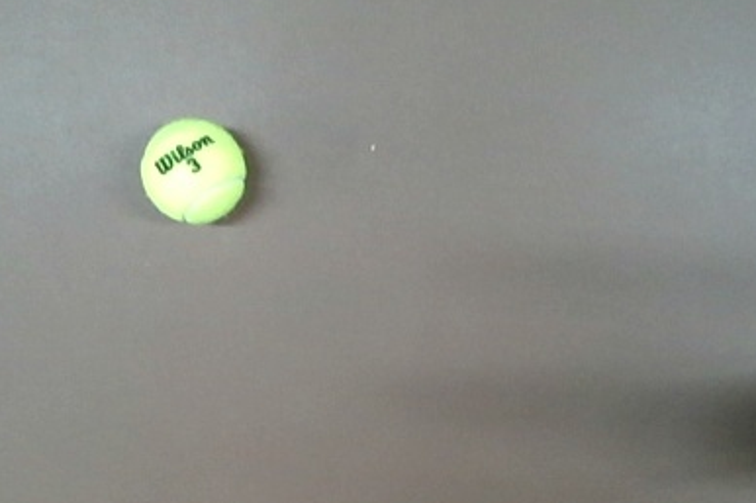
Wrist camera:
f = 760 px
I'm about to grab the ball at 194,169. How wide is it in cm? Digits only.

6.7

